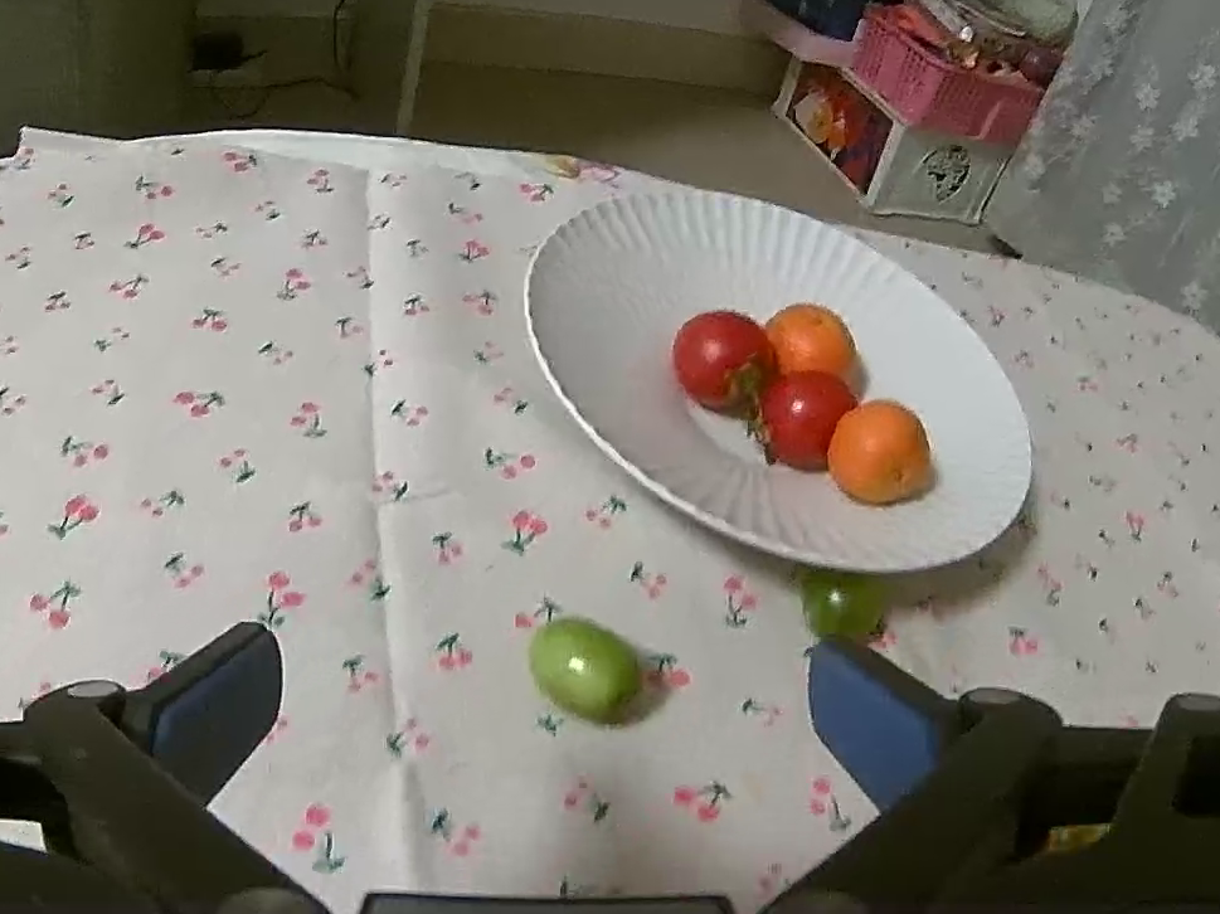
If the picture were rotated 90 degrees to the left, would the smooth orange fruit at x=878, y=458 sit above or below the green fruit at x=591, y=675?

above

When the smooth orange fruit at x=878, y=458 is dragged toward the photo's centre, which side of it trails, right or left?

right

